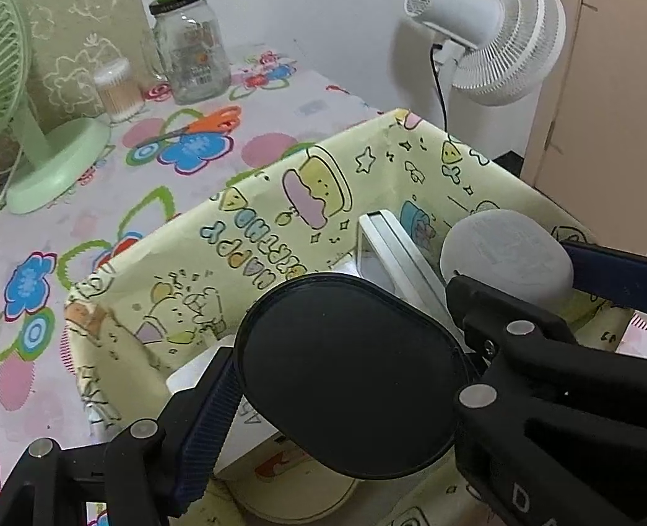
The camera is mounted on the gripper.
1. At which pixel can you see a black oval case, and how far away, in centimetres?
<349, 374>, 10.5 cm
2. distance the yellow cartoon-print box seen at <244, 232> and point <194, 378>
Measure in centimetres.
approx 7.3 cm
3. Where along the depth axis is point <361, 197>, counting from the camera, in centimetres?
I'd say 20.4 cm.
